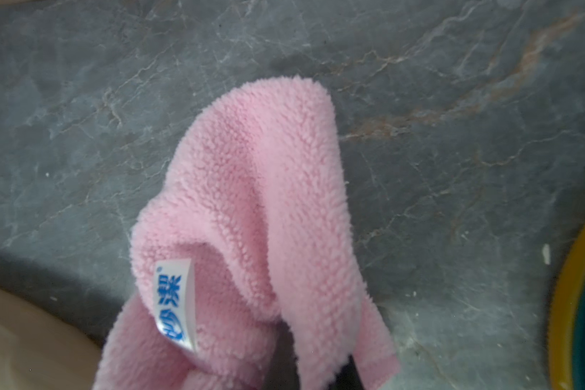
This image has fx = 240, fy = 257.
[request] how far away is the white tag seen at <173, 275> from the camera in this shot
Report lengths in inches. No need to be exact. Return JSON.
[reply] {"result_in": 3}
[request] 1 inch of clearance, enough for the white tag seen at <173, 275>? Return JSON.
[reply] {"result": true}
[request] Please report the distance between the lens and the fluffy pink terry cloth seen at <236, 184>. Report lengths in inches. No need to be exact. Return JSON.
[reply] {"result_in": 4}
